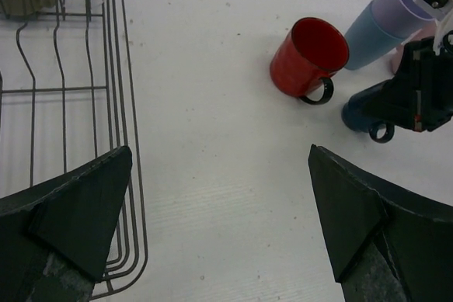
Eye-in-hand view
**Question:** Should a centred tool travel away from or towards the left side of the frame to grab the red mug? Answer in JSON.
**Answer:** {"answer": "away from"}

**Question:** If the gripper is at the image centre, which way, right or left, must it move in the image to reach the red mug? Answer in JSON.
**Answer:** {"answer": "right"}

**Question:** Suppose the lens faces north horizontally: is the light blue cup more to the west or east of the image centre? Answer in JSON.
**Answer:** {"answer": "east"}

**Question:** To extend this photo's scene beyond the gripper, continuing away from the light blue cup, should I add canvas on the right or left edge? Answer in JSON.
**Answer:** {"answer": "left"}

